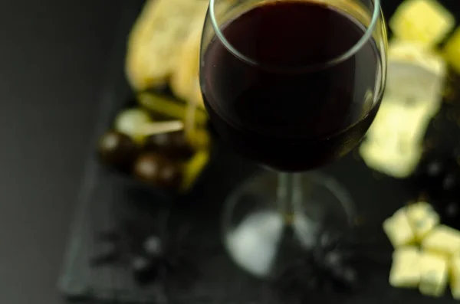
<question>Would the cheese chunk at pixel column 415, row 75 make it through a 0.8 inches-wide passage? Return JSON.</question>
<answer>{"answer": false}</answer>
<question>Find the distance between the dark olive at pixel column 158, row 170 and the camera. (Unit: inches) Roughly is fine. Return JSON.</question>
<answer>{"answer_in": 22}</answer>
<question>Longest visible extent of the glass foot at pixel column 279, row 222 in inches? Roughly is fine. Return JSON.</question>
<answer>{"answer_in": 3}</answer>
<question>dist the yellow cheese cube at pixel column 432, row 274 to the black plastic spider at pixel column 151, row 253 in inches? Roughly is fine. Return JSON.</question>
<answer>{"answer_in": 6}</answer>
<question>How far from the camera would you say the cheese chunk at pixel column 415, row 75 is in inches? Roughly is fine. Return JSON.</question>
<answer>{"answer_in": 23}</answer>
